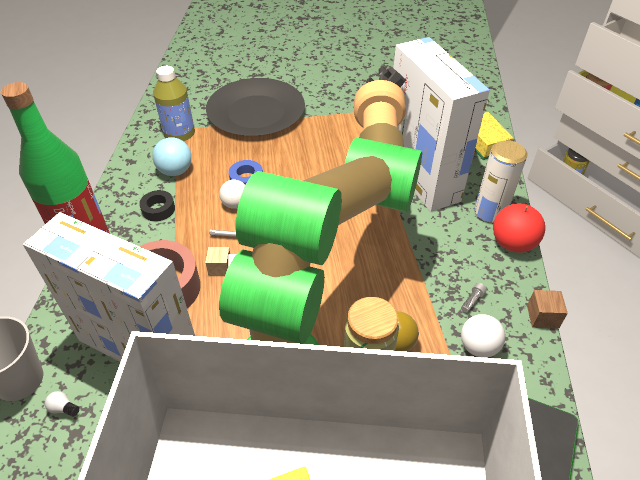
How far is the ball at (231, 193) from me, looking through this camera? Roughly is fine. 92 centimeters
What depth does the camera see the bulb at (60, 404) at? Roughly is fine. 70 centimeters
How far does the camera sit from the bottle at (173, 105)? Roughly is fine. 101 centimeters
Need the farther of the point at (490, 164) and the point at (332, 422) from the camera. the point at (490, 164)
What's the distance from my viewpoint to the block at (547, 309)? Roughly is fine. 77 centimeters
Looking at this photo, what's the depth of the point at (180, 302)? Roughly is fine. 66 centimeters
